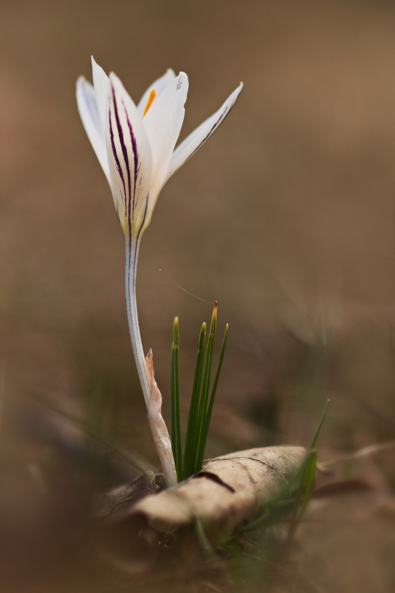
Find the distance between the pale green stem seen at column 143, row 367 and the camera. A rough figure will do.
17 cm, roughly.
Give your best guess for how wide the crocus petal seen at column 128, row 159 is. A rough figure will do.
I'd say 1 cm.
what is distance of the crocus petal seen at column 128, row 159 to the camera
A rough figure will do.
17 cm or so.
Any idea how far the green grass blade seen at column 205, row 388 is from the crocus petal seen at column 128, row 159? A rough figure will do.
Close to 5 cm.
What's the z-distance of the green grass blade seen at column 205, row 388 from the camera? A rough figure will do.
About 17 cm.
How long is the white crocus flower physically? A rough figure will do.
That's around 9 cm.
